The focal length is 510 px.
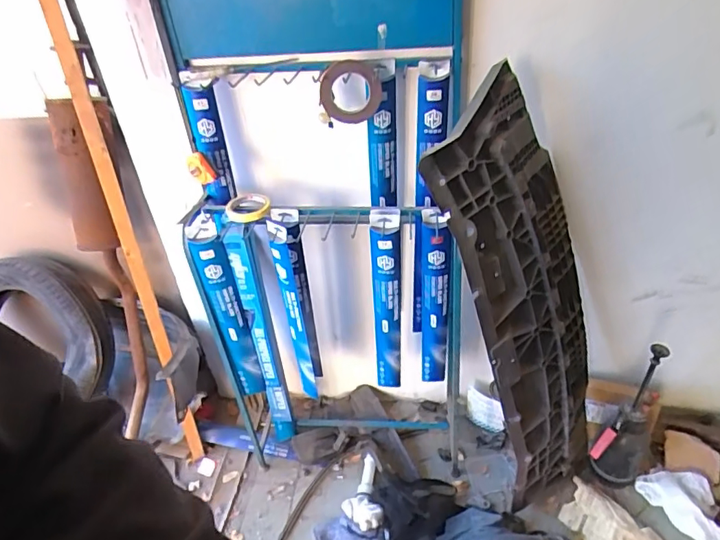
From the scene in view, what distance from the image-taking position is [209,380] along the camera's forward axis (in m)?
1.792

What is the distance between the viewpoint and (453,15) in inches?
39.24

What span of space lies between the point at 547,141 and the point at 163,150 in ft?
2.918

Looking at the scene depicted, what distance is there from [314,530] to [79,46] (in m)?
1.349

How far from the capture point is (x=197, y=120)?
3.576 feet

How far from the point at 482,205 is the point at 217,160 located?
595 millimetres

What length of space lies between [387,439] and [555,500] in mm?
500

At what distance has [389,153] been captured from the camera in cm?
114.1

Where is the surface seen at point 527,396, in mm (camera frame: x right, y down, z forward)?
(422, 319, 1289)

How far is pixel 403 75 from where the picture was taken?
41.07 inches

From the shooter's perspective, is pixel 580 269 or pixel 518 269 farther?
pixel 580 269

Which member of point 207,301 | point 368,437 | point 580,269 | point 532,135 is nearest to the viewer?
point 532,135

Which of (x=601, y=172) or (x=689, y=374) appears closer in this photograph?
(x=601, y=172)

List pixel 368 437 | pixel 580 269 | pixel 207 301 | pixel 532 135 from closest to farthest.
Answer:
1. pixel 532 135
2. pixel 207 301
3. pixel 580 269
4. pixel 368 437

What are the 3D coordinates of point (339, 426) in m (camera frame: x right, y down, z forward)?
(-0.065, 0.486, 1.590)

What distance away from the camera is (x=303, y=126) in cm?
108.8

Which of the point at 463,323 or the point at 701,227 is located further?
the point at 463,323

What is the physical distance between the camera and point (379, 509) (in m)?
1.340

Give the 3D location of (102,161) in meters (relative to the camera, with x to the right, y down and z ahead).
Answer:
(-0.603, -0.254, 1.200)

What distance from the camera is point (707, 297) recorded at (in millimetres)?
1333

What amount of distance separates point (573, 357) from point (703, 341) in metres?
0.430

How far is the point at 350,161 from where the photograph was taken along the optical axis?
46.00 inches

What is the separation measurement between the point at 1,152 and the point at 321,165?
0.943 metres
